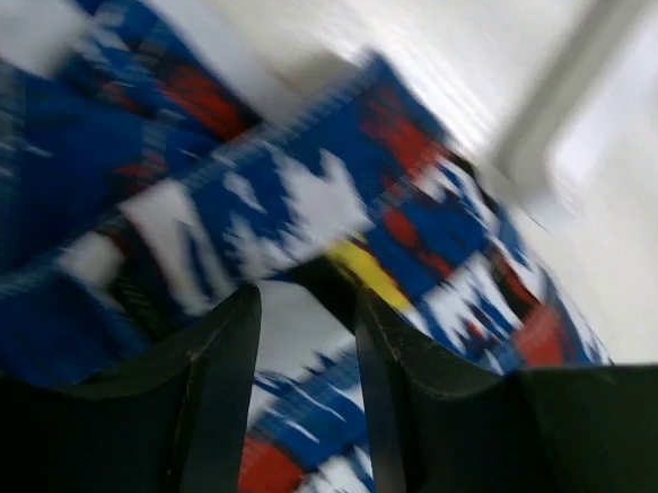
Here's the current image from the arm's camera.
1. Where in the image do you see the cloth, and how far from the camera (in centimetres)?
x=298, y=207, 14 cm
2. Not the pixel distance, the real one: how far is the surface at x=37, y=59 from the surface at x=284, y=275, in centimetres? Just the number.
10
